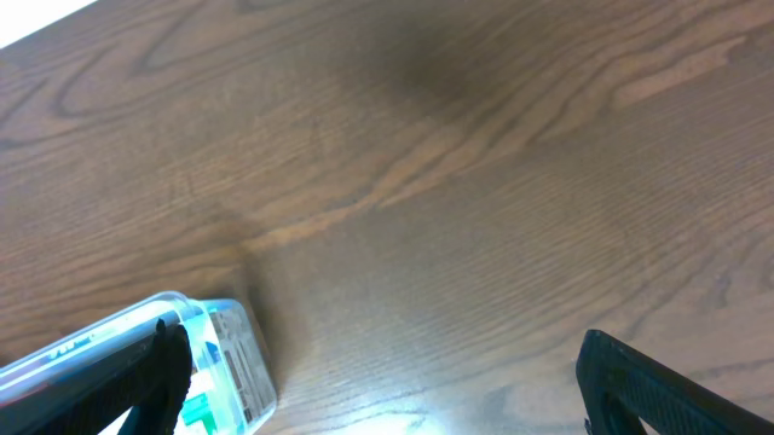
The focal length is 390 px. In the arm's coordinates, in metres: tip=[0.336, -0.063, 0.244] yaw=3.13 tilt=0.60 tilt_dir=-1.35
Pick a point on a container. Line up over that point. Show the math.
Container: at (230, 405)
Where the gripper would land: (431, 301)
Error right in the image ≈ -0.145 m
Error up in the image ≈ -0.074 m
Image right, in the arm's axes = (cos(yaw), sin(yaw)) = (cos(3.13), sin(3.13)) = (-1.000, 0.012)
Image up, in the arm's axes = (-sin(yaw), cos(yaw)) = (-0.012, -1.000)
Move = error right × image right + error up × image up = -0.145 × (-1.000, 0.012) + (-0.074) × (-0.012, -1.000) = (0.146, 0.072) m
New position = tip + move = (0.336, -0.063) + (0.146, 0.072) = (0.482, 0.009) m
Length of the move = √(0.146² + 0.072²) = 0.163 m
Lined up to begin with (within 0.02 m)? 0.163 ≥ 0.02, so no
